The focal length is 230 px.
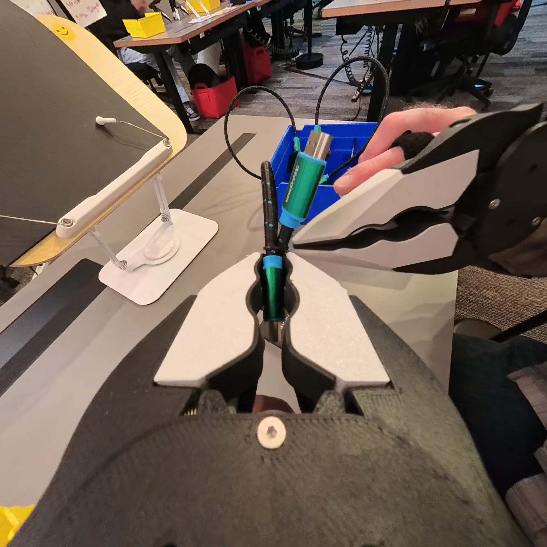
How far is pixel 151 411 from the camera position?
0.184ft

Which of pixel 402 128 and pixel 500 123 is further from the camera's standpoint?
pixel 402 128

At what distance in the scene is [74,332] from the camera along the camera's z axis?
0.399 metres

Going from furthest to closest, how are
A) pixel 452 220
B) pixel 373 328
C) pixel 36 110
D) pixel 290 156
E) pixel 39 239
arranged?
1. pixel 290 156
2. pixel 36 110
3. pixel 39 239
4. pixel 452 220
5. pixel 373 328

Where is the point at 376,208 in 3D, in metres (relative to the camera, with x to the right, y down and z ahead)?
(0.054, -0.034, 0.121)

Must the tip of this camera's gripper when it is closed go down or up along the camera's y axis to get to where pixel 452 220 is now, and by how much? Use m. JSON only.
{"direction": "up", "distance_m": 0.023}

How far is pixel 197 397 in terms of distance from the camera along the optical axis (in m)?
0.061

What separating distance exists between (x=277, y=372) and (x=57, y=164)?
0.398m

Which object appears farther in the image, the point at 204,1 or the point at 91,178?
the point at 204,1

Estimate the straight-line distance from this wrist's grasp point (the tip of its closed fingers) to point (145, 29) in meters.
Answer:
2.732

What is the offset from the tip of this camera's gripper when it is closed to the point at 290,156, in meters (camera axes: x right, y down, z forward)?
(0.038, -0.248, 0.365)

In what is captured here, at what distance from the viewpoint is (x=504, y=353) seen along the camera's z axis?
0.336 metres

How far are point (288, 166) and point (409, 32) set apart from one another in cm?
260.1

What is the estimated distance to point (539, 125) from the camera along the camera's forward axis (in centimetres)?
11.2

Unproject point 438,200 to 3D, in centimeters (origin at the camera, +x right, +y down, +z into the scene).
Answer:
(9.1, -4.0, 12.6)

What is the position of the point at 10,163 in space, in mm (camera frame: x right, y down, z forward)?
(-314, -132, 274)

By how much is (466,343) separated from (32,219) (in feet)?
2.050

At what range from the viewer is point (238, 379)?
69 millimetres

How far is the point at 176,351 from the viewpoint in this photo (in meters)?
0.071

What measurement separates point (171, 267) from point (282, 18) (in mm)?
4458

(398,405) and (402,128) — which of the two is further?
(402,128)

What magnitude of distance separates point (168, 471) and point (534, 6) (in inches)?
240.92

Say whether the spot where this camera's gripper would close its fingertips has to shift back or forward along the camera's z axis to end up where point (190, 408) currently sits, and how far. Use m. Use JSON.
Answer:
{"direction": "back", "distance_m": 0.083}

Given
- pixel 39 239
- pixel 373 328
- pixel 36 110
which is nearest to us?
pixel 373 328

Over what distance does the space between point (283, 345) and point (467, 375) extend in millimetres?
379

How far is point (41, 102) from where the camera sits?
0.999ft

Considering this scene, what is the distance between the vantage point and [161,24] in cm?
187.0
